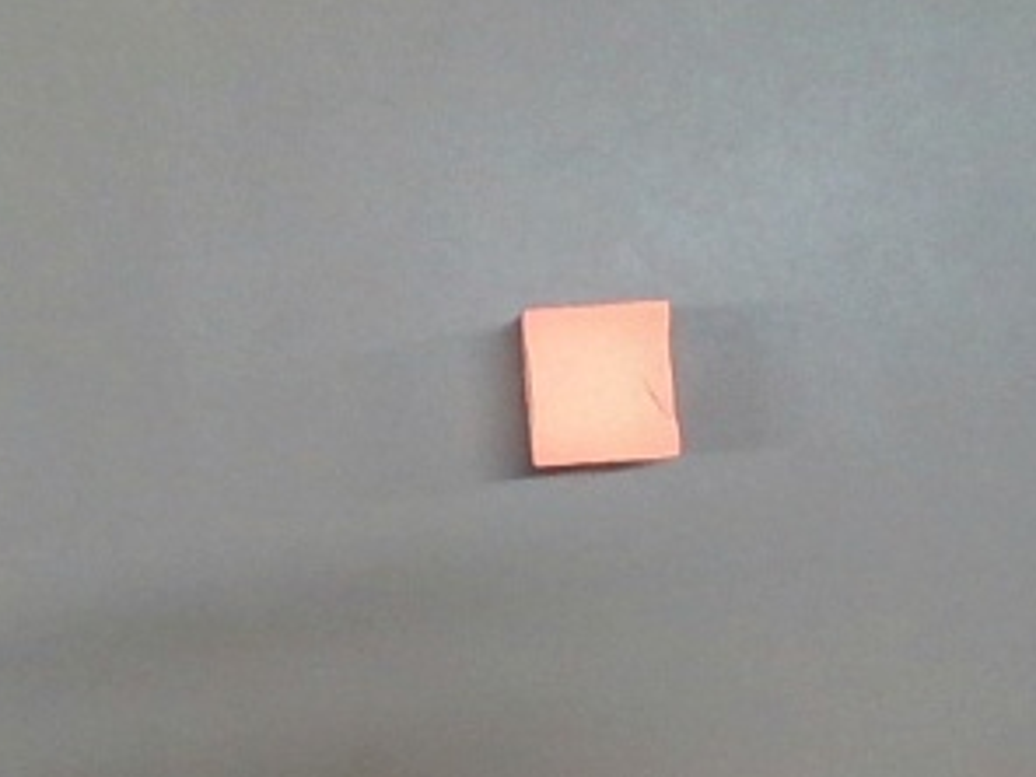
Input: open gripper how much for the orange block at (600, 365), in metres?
Output: 0.057 metres.
